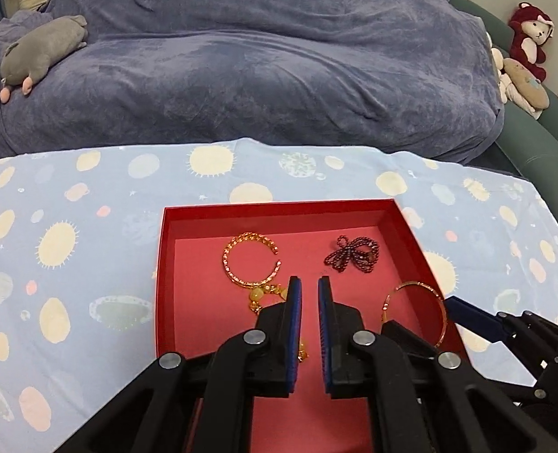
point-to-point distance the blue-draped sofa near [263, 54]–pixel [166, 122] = 35.3cm
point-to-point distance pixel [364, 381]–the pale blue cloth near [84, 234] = 32.0cm
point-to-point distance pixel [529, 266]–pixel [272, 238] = 41.4cm
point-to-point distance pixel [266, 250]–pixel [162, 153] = 21.1cm
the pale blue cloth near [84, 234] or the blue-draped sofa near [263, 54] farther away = The blue-draped sofa
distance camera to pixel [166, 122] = 70.1cm
